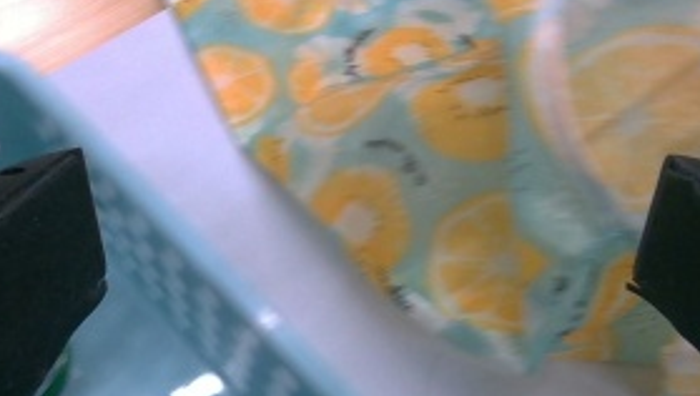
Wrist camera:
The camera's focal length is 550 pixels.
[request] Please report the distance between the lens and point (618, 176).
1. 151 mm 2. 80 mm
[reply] 1
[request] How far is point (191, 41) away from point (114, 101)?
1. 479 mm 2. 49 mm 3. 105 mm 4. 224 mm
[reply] 2
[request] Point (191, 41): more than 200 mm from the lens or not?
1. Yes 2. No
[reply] 1
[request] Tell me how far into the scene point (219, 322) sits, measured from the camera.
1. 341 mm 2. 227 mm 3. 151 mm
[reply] 3
